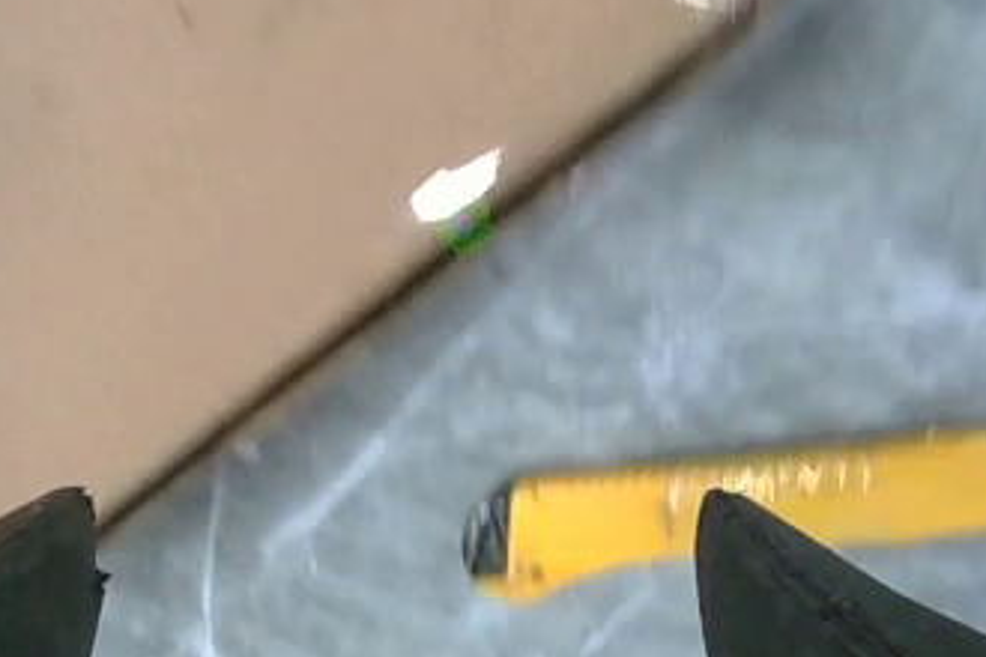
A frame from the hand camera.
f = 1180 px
> Let me know the depth of the box @ x=4, y=40. In m, please. Just the number.
0.221
> Does reaching the yellow utility knife @ x=554, y=530 mean moving the hand left or right?
right
> To grab the box @ x=4, y=40, do I steer left or right?
left
